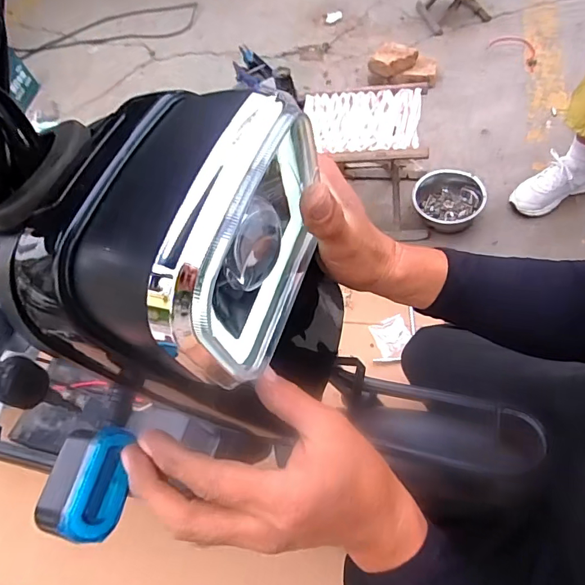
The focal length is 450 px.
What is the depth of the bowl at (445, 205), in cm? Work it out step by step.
Edges: (411, 201), (487, 201)
Real span: about 19.7 cm
Apparent span = 487 - 411 = 76 px
Distance from the camera = focal length * real span / apparent span = 450 * 19.7 / 76 = 116.6 cm
